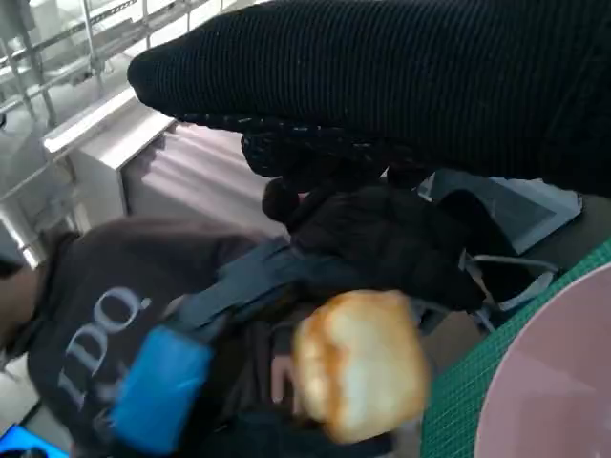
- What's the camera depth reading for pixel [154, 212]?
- 11.0 feet
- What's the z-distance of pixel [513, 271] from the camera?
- 4.9 feet
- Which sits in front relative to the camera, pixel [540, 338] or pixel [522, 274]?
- Pixel [540, 338]
